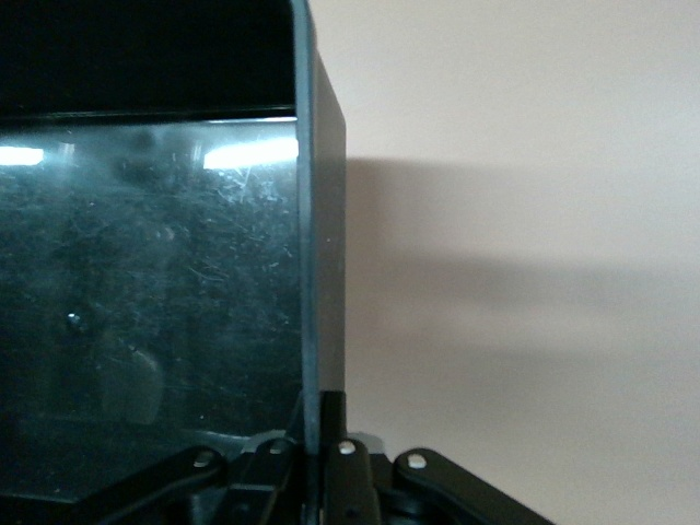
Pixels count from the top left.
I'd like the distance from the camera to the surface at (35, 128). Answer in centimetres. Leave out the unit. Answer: 23
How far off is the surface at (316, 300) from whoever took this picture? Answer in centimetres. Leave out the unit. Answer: 12
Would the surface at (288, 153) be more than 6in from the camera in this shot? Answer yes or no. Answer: yes
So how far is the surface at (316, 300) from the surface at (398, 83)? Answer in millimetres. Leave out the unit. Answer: 219
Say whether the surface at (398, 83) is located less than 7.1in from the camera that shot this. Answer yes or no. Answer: no
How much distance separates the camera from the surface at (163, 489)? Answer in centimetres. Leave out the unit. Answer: 10
